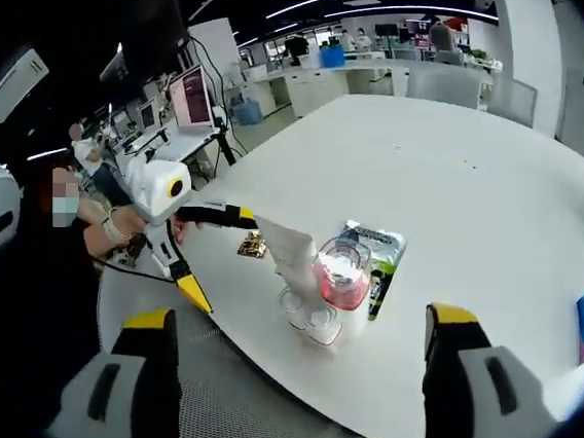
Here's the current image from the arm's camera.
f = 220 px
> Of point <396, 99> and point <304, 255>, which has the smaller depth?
point <304, 255>
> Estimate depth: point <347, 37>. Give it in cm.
about 350.1 cm
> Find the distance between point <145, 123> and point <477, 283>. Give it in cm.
about 194.3 cm
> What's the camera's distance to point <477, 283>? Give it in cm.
about 22.4 cm
